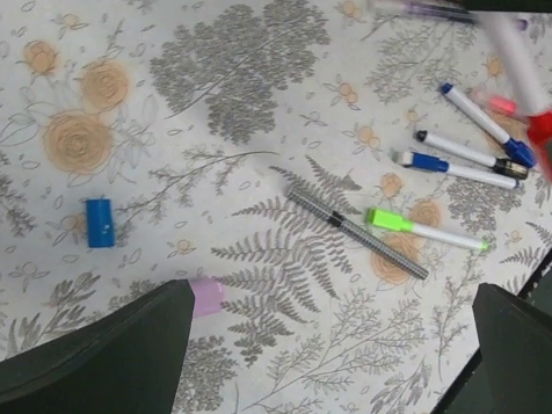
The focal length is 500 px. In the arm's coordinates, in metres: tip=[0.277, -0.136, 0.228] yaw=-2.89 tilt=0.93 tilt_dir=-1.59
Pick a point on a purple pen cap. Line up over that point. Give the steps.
Purple pen cap: at (208, 289)
Going straight down, the gripper lands at: (235, 258)
Error right in the picture ≈ -0.020 m
Error up in the picture ≈ -0.020 m
Picture right, in the arm's axes = (cos(yaw), sin(yaw)) = (cos(-2.89), sin(-2.89)) = (-0.969, -0.249)
Picture up, in the arm's axes = (-sin(yaw), cos(yaw)) = (0.249, -0.969)
Move = error right × picture right + error up × picture up = -0.020 × (-0.969, -0.249) + (-0.020) × (0.249, -0.969) = (0.014, 0.024) m
Target = tip + move = (0.277, -0.136) + (0.014, 0.024) = (0.291, -0.112) m
Distance to move = √(0.014² + 0.024²) = 0.028 m
Lined up to begin with (within 0.02 m)? 0.028 ≥ 0.02, so no
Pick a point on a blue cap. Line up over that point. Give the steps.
Blue cap: at (99, 205)
Going straight down, the gripper lands at: (235, 258)
Error right in the picture ≈ -0.087 m
Error up in the picture ≈ 0.035 m
Picture right, in the arm's axes = (cos(yaw), sin(yaw)) = (cos(-2.89), sin(-2.89)) = (-0.969, -0.249)
Picture up, in the arm's axes = (-sin(yaw), cos(yaw)) = (0.249, -0.969)
Move = error right × picture right + error up × picture up = -0.087 × (-0.969, -0.249) + 0.035 × (0.249, -0.969) = (0.093, -0.012) m
Target = tip + move = (0.277, -0.136) + (0.093, -0.012) = (0.370, -0.148) m
Distance to move = √(0.093² + (-0.012)²) = 0.094 m
Lined up to begin with (within 0.02 m)? 0.094 ≥ 0.02, so no
